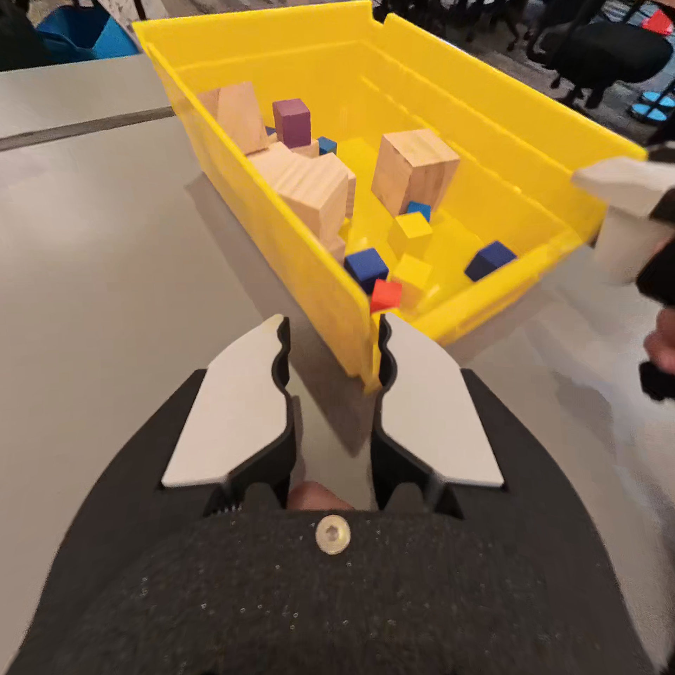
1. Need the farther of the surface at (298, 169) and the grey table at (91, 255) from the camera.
the grey table at (91, 255)
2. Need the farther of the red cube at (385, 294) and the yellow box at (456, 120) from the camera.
the yellow box
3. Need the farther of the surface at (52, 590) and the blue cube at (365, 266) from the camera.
the blue cube at (365, 266)
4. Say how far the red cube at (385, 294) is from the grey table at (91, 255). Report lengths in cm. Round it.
approximately 23 centimeters
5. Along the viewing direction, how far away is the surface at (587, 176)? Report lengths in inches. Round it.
approximately 6 inches
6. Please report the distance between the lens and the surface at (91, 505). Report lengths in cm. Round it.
approximately 6 centimeters
